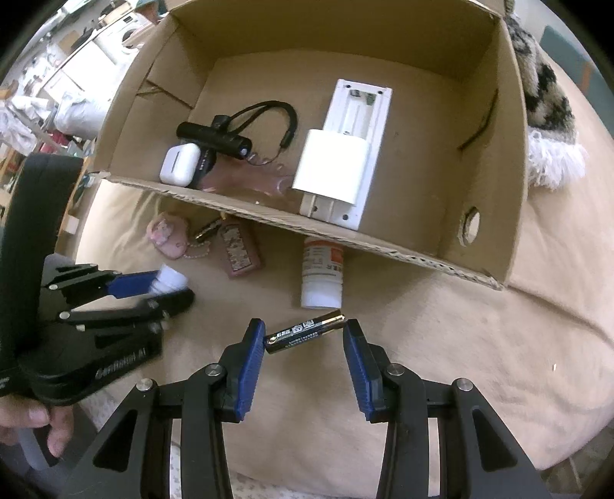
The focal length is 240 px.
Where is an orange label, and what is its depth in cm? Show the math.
Location: (321, 275)
Edges: (301, 272), (342, 274)
Size in the image = √((342 − 301)² + (274 − 272)²) = 41 px
True size ≈ 2.6 cm
Depth = focal length × true size / size in the image = 240 × 2.6 / 41 = 15.2 cm
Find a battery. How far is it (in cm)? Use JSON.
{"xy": [305, 332], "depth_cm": 11.8}
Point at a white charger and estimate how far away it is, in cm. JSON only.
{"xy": [332, 167], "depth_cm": 13.2}
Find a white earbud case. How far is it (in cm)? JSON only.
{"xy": [179, 164], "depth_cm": 17.9}
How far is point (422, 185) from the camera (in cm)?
15.8
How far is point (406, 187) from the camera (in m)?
0.161
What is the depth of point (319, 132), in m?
0.131
